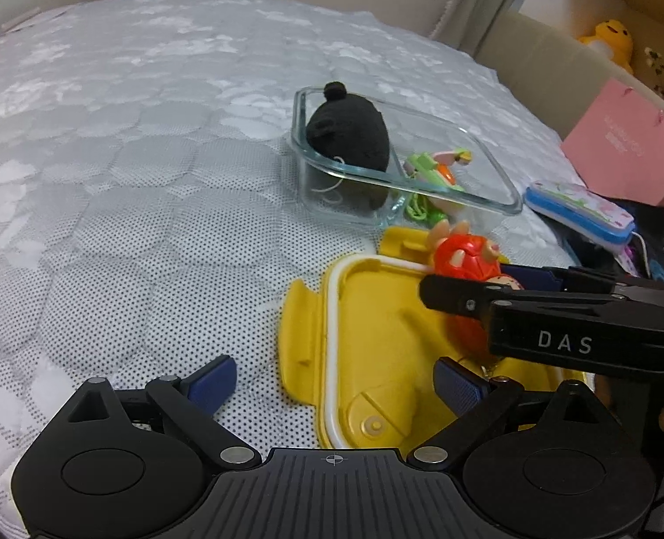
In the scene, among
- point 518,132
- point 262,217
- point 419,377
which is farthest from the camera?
point 518,132

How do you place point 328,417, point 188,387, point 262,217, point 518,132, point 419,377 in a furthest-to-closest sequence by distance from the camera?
point 518,132, point 262,217, point 419,377, point 328,417, point 188,387

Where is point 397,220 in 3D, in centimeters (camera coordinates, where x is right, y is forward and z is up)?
(5.2, 25.6, 3.9)

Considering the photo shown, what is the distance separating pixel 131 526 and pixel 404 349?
170 millimetres

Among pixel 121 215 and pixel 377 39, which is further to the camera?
pixel 377 39

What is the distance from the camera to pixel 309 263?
0.210m

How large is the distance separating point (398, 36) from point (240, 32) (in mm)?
587

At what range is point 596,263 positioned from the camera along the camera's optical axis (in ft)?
0.996

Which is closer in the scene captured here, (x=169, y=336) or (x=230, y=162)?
(x=169, y=336)

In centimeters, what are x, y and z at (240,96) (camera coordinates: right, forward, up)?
(-10.1, 32.1, 19.3)

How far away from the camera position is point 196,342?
156 millimetres

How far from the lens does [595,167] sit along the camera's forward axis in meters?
0.517

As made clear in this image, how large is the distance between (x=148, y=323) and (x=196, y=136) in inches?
7.12

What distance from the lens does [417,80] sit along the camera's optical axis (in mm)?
546

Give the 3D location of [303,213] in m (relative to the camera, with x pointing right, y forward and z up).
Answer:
(-0.020, 0.235, 0.041)

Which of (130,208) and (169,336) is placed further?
(130,208)

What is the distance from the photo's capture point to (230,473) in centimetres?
5.4

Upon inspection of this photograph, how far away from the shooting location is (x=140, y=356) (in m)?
0.143

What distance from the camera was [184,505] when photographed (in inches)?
1.68

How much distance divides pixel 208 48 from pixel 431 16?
190.1cm

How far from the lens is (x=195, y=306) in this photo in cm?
16.8

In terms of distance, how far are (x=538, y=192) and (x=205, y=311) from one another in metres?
0.395

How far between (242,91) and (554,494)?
16.08 inches
